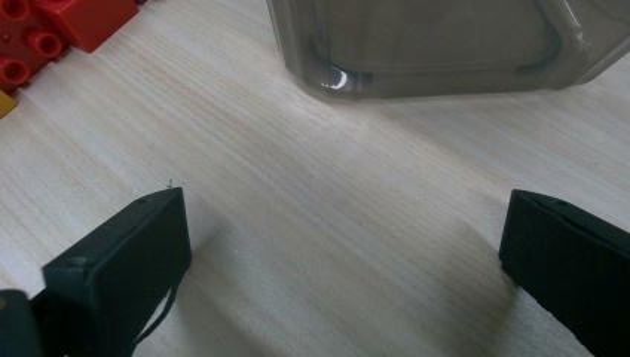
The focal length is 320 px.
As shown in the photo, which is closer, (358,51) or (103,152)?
(103,152)

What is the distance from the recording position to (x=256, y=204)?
103 millimetres

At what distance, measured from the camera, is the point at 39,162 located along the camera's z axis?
110mm

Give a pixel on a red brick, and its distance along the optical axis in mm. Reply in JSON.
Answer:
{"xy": [70, 23], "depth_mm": 122}

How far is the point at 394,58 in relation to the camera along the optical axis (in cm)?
13.1

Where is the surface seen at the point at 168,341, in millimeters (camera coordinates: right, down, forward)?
(-39, 43, 86)

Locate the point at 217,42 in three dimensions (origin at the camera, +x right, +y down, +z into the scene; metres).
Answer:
(-0.041, -0.058, 0.137)

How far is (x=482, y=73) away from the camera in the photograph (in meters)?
0.127

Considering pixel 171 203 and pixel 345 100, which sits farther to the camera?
pixel 345 100

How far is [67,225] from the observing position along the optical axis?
10.0cm

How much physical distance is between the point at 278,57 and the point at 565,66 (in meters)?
0.115

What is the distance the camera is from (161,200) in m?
0.073

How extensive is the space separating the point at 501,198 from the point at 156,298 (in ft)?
0.337

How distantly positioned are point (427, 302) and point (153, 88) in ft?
0.402

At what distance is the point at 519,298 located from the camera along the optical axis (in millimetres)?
91

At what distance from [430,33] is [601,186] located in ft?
0.279

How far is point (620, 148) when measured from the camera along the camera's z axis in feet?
0.372
